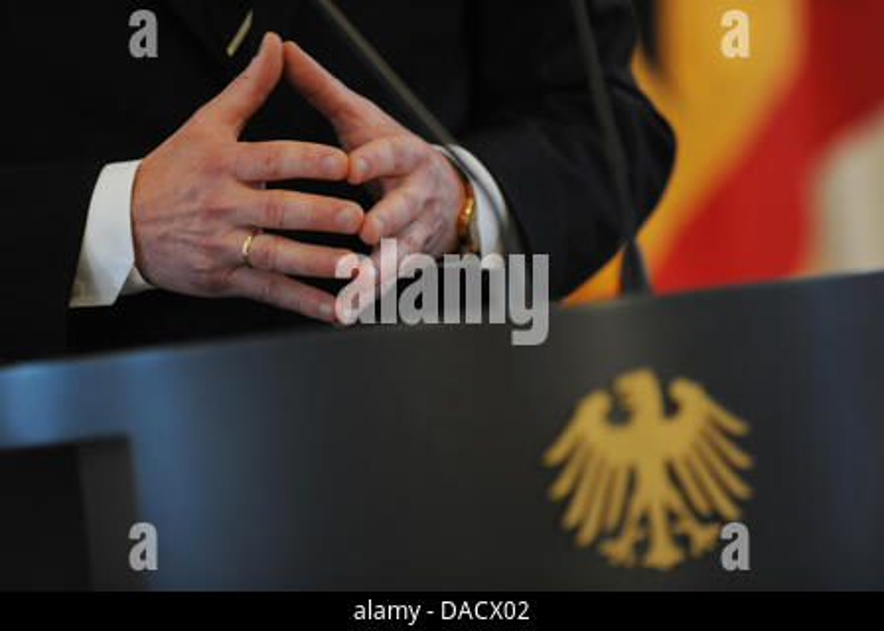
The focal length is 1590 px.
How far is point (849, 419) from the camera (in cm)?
64.8
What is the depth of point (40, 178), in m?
0.92
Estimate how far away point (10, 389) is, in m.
0.62
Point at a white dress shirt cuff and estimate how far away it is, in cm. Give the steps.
Position in the image: (109, 241)
Edge pixels: (99, 306), (119, 162)
Size in the image = sqrt((119 - 99)^2 + (306 - 162)^2) = 145 px
True size ≈ 8.5 cm
Depth = focal length * true size / size in the image = 1590 * 8.5 / 145 = 93.2 cm
